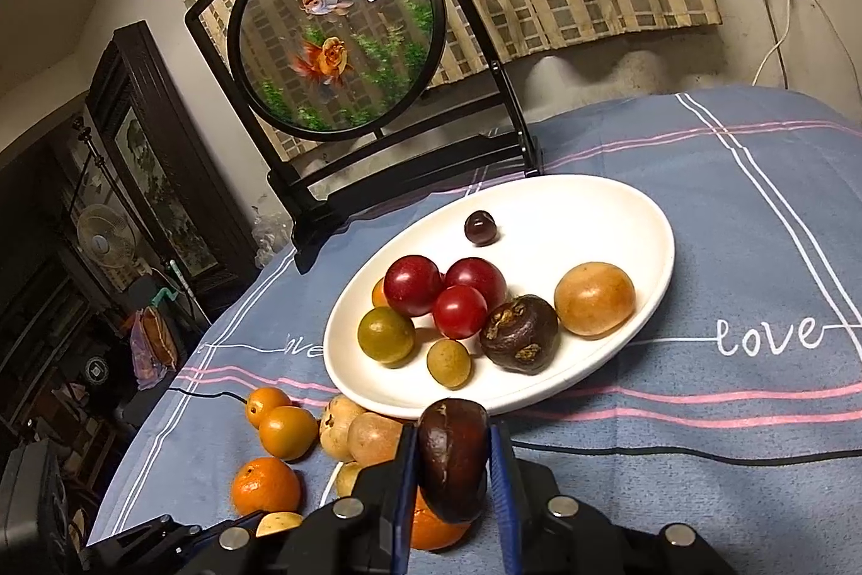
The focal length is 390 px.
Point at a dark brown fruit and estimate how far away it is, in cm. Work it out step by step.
Position in the image: (519, 337)
Edge pixels: (504, 367), (542, 298)
Size in pixels = √((542 − 504)² + (367 − 298)²) = 79 px
Actual size ≈ 4.3 cm
Depth = focal length × actual size ÷ size in pixels = 390 × 4.3 ÷ 79 = 21.2 cm
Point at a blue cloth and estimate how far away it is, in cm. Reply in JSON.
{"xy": [757, 335], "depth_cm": 16.0}
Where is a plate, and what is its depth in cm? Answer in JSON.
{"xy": [561, 220], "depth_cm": 30.1}
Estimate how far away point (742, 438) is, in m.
0.133
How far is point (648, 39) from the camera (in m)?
0.681
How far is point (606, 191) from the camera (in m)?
0.274
